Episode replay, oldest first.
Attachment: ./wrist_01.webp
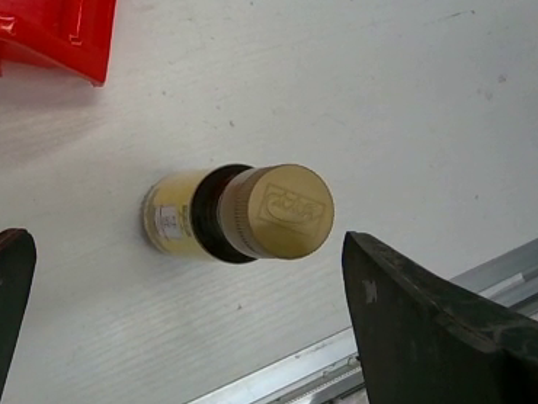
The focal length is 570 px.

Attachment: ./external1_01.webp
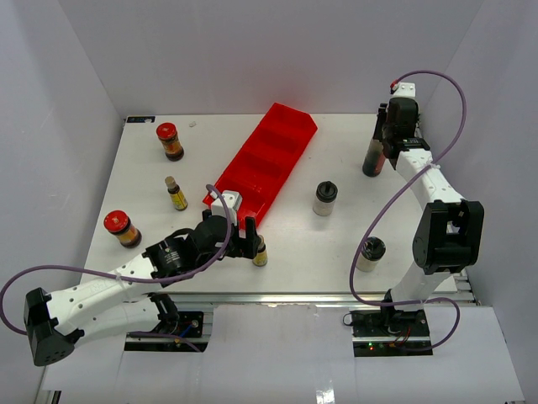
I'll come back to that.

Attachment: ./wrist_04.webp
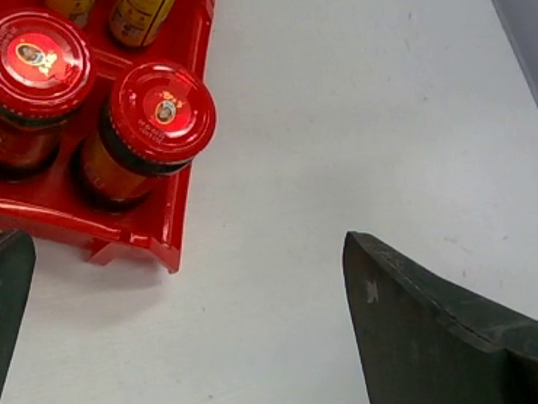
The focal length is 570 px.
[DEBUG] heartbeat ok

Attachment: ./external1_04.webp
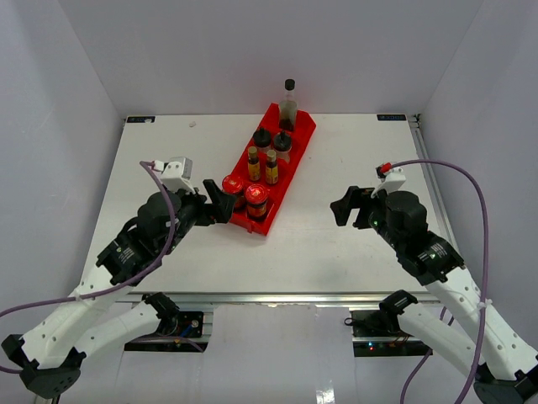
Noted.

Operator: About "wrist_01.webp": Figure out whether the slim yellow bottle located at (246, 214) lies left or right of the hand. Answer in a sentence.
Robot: The slim yellow bottle located at (246, 214) lies to the gripper's right.
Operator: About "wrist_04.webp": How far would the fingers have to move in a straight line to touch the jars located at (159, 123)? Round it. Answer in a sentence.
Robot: The jars located at (159, 123) is located 19cm from the end effector's fingertips.
